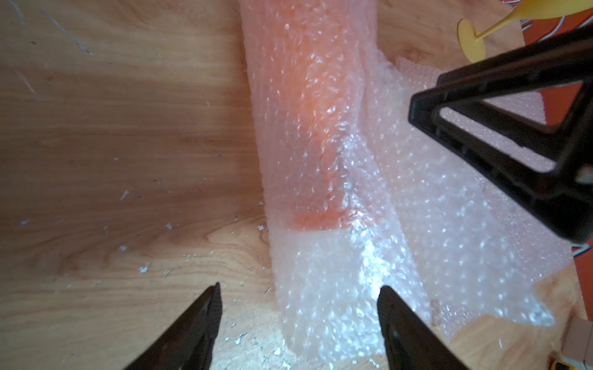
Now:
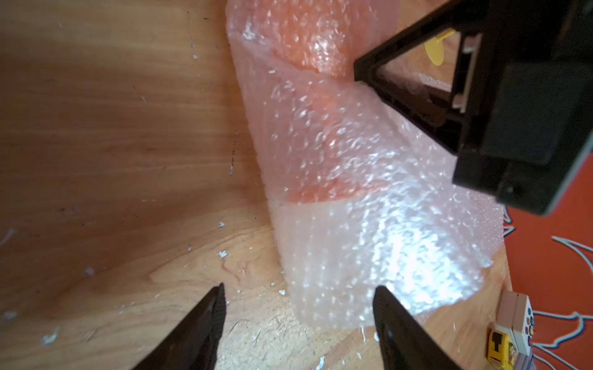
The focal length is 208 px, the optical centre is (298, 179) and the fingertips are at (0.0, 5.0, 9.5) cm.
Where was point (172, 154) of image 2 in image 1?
[225, 145]
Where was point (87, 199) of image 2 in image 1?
[170, 175]
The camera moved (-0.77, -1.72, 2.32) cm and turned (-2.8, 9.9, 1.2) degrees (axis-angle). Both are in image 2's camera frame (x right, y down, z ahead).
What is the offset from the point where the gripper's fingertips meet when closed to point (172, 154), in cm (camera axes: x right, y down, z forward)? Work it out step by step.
Same point in image 1: (225, 145)
Lens distortion: small
With the camera's turn undone = (225, 145) rotated by (2.8, -9.9, -1.2) degrees = (180, 133)
Shift in y = 133 − 154 = -21 px
Pixels from centre = 133 − 179 = -46 px
Depth = (focal length × move down − pixels from centre × move ahead) / shift = (208 × (-1.72) − (-46) × 2.32) / (-21) = (-357.76 − (-106.72)) / (-21) = -251.04 / (-21) = 12.0 cm
Right of the camera = (x − centre x) × depth / focal length = (172 − 298) × 12.0 / 208 = -7.3 cm
Down from the camera = (y − centre y) × depth / focal length = (154 − 179) × 12.0 / 208 = -1.4 cm
From the fingertips = (right, down, depth) − fingertips = (-7.3, -1.4, 12.0) − (0.0, 5.0, 9.5) = (-7.3, -6.4, 2.5) cm
Between the fingers? no
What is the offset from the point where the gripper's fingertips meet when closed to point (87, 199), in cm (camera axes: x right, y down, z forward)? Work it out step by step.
Same point in image 1: (170, 175)
Lens distortion: small
With the camera's turn undone = (170, 175) rotated by (2.8, -9.9, -1.2) degrees = (113, 167)
Shift in y = 167 − 199 = -32 px
Pixels from centre = 167 − 179 = -12 px
Depth = (focal length × move down − pixels from centre × move ahead) / shift = (208 × (-1.72) − (-12) × 2.32) / (-32) = (-357.76 − (-27.84)) / (-32) = -329.92 / (-32) = 10.3 cm
Right of the camera = (x − centre x) × depth / focal length = (87 − 298) × 10.3 / 208 = -10.4 cm
Down from the camera = (y − centre y) × depth / focal length = (199 − 179) × 10.3 / 208 = 1.0 cm
From the fingertips = (right, down, depth) − fingertips = (-10.4, 1.0, 10.3) − (0.0, 5.0, 9.5) = (-10.4, -4.0, 0.8) cm
Between the fingers? no
